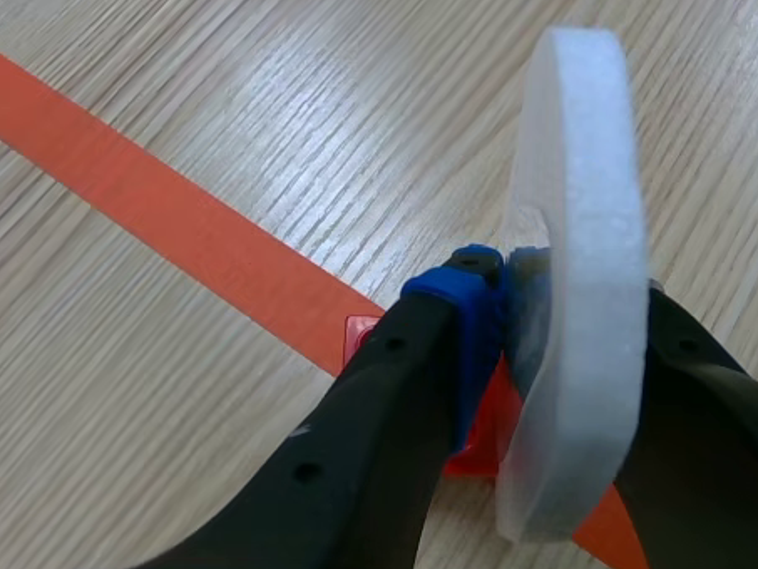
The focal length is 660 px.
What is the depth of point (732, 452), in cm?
9.5
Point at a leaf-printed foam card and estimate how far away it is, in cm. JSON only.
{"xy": [581, 220], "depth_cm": 9.4}
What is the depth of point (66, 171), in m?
0.17
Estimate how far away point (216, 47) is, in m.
0.18
